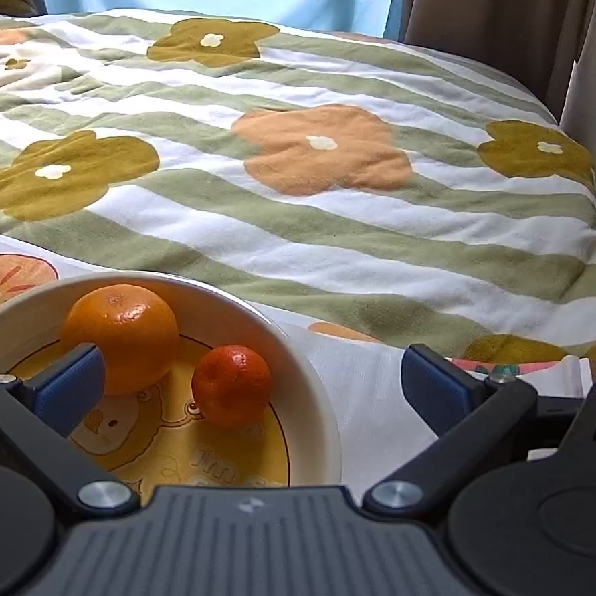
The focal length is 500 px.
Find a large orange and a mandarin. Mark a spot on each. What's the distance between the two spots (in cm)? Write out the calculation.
Large orange: at (120, 341), depth ≈ 22.3 cm
Mandarin: at (231, 384), depth ≈ 21.7 cm
Difference across the image ≈ 5.4 cm
Depth difference = 22.3 - 21.7 = 0.6 cm
Straight-line distance = √(difference across the image² + depth difference²) = √(5.4² + 0.6²) = 5.4 cm
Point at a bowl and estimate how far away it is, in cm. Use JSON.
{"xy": [310, 376], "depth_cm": 22.1}
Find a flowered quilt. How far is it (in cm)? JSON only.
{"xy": [276, 136], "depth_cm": 78.8}
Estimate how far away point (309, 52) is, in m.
1.024
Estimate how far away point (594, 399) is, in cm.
7.2
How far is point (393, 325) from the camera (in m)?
0.508
